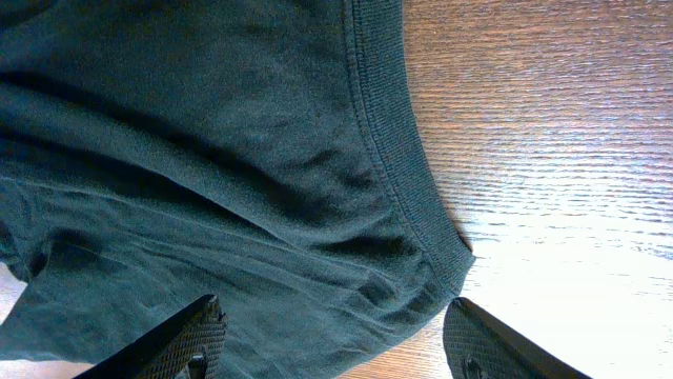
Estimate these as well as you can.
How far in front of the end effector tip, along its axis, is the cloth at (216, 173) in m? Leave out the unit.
0.092

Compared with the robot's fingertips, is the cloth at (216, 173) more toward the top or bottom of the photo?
top

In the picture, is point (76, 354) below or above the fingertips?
below

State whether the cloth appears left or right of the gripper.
left

